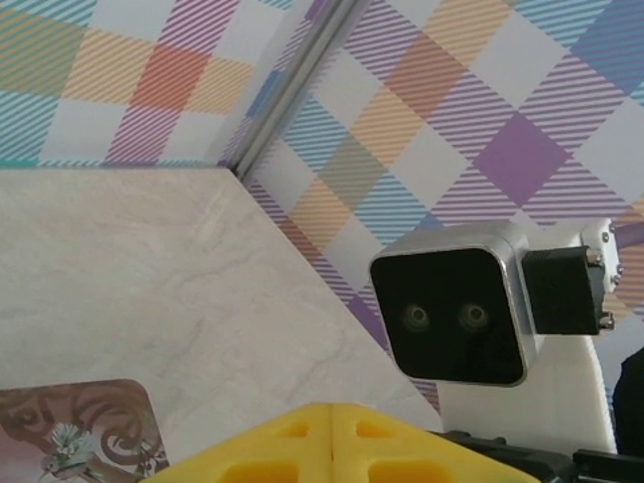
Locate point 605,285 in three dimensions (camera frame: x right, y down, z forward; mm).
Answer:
(79, 12, 145)

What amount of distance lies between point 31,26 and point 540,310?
53.9cm

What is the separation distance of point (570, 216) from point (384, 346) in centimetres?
30.3

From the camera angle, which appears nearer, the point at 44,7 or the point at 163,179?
the point at 44,7

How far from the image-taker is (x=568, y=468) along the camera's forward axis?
132mm

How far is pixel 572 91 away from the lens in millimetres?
623

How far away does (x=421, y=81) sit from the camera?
28.65 inches

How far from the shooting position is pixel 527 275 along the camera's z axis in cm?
14.1

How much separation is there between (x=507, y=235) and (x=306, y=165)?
72.2 centimetres

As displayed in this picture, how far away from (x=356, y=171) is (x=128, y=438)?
0.550 m

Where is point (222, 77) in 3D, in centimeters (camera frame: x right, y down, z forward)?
(-13.8, -22.8, 72.7)

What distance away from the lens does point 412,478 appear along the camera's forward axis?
71 mm

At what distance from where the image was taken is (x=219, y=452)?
0.072 metres

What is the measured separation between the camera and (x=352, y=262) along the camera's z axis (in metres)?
0.822

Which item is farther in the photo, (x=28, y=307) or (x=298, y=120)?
(x=298, y=120)

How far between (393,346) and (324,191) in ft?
2.236

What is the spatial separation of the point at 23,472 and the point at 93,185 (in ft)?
1.332

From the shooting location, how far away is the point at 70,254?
53.0 centimetres

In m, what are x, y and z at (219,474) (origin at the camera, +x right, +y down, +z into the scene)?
(-0.013, 0.030, 0.069)

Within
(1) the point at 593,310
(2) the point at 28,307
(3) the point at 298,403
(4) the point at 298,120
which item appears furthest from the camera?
(4) the point at 298,120

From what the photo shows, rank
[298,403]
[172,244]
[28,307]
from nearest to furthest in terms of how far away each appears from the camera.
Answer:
[28,307] < [298,403] < [172,244]

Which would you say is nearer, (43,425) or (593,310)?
(593,310)

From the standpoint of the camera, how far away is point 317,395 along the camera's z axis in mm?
585
